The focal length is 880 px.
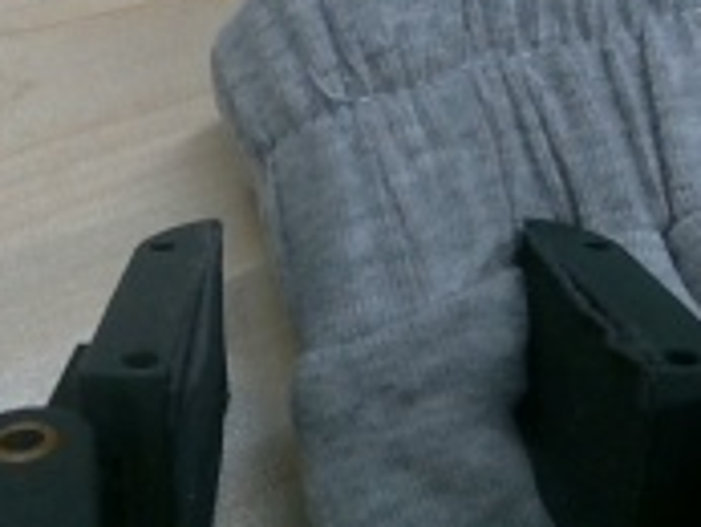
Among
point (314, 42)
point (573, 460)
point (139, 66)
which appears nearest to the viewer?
point (573, 460)

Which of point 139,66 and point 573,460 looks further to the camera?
point 139,66

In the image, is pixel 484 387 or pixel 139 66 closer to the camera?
pixel 484 387

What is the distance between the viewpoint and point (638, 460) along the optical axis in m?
0.074

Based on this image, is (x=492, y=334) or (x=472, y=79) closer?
(x=492, y=334)

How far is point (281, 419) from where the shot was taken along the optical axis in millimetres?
103

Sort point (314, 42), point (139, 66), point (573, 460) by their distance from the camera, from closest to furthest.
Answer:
1. point (573, 460)
2. point (314, 42)
3. point (139, 66)

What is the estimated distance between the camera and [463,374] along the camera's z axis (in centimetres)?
9.7

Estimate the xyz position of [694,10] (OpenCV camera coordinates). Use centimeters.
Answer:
(5.6, -4.1, 14.4)

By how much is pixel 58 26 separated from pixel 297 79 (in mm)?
45

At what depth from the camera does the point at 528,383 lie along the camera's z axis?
9.6 centimetres

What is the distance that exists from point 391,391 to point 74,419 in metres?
0.038

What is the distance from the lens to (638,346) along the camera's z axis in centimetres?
7.7

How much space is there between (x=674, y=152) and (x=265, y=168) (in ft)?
0.204

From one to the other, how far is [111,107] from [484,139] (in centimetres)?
5.4

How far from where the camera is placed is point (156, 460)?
0.222 ft

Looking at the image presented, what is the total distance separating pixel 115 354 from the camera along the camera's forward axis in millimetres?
69

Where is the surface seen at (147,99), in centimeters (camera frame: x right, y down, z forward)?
(-3.0, -2.4, 12.8)

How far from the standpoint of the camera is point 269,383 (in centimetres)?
10.2

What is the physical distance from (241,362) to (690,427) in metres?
0.050

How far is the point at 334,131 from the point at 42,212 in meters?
0.043

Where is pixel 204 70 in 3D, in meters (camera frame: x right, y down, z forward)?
(-0.022, -0.029, 0.132)

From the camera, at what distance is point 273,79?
108 mm
